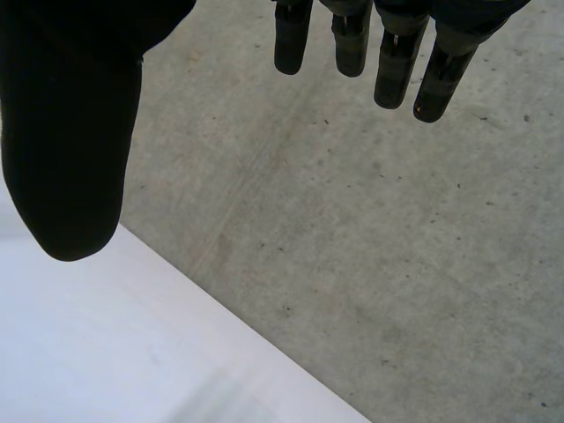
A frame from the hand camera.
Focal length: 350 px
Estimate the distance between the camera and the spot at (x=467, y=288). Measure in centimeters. 59.2 centimetres
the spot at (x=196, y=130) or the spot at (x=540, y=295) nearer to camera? the spot at (x=540, y=295)
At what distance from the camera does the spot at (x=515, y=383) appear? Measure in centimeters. 57.1 centimetres
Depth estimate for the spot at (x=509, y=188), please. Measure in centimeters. 57.6 centimetres
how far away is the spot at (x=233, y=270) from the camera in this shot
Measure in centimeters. 71.3 centimetres
